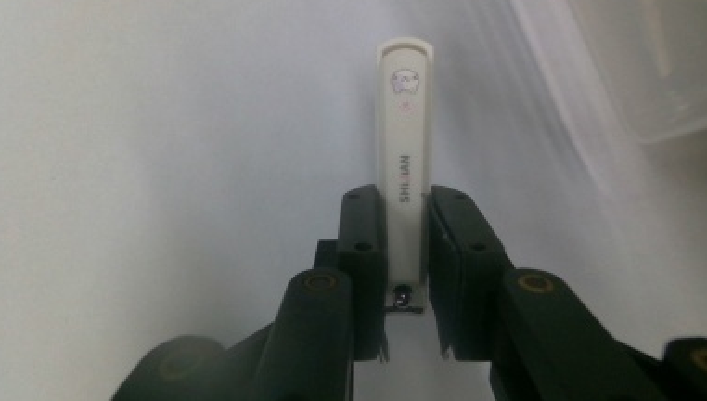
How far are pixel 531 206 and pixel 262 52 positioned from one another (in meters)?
0.10

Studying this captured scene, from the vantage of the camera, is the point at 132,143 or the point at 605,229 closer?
the point at 605,229

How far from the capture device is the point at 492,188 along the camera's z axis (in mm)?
123

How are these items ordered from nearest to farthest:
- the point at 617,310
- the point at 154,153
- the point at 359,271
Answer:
the point at 359,271 < the point at 617,310 < the point at 154,153

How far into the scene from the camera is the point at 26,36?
0.15 meters

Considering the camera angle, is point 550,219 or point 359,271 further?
point 550,219

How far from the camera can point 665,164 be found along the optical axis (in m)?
0.12

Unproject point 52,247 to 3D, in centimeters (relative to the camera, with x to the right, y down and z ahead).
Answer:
(-10.2, 1.6, 14.0)

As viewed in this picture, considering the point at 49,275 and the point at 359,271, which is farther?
the point at 49,275

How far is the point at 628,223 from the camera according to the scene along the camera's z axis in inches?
4.60

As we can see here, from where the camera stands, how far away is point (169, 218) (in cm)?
13.5

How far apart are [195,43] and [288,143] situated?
1.89 inches

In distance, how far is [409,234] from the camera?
3.51 inches

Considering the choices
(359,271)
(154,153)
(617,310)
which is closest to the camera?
(359,271)

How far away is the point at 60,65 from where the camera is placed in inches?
5.64

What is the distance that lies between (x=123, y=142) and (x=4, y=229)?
52 mm

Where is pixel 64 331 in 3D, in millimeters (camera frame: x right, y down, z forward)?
(-96, 44, 138)

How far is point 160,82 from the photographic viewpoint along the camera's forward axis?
138 millimetres

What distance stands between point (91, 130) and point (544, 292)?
14.8cm

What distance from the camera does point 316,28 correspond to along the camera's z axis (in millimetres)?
132

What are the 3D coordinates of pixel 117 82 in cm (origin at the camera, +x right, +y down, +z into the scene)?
(-8.1, -4.1, 14.0)

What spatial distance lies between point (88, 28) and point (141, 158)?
0.05 metres

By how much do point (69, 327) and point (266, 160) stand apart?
8.7 centimetres
